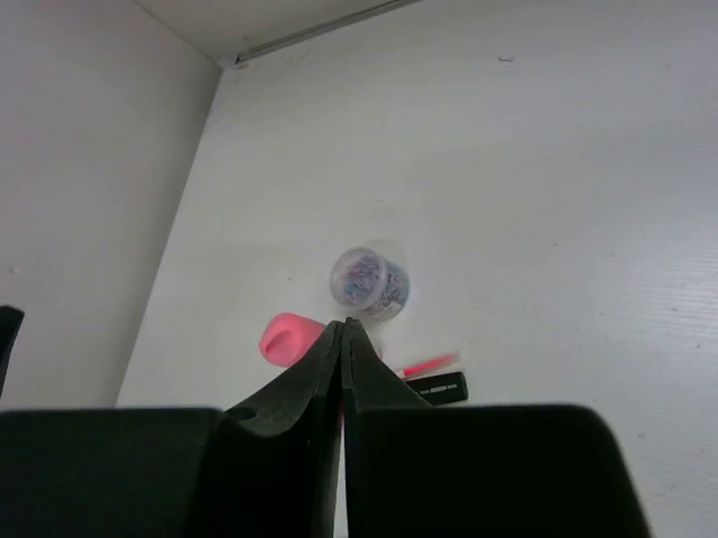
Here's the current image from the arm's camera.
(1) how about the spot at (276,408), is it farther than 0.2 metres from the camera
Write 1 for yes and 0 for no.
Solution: 0
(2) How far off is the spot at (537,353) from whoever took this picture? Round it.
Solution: 0.35 metres
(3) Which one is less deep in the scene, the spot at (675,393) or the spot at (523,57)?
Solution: the spot at (675,393)
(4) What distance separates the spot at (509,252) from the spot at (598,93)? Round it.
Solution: 0.16 metres
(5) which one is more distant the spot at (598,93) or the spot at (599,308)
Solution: the spot at (598,93)
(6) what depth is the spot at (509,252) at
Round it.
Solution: 0.38 metres
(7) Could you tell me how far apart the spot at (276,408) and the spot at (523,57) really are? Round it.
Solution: 0.47 metres
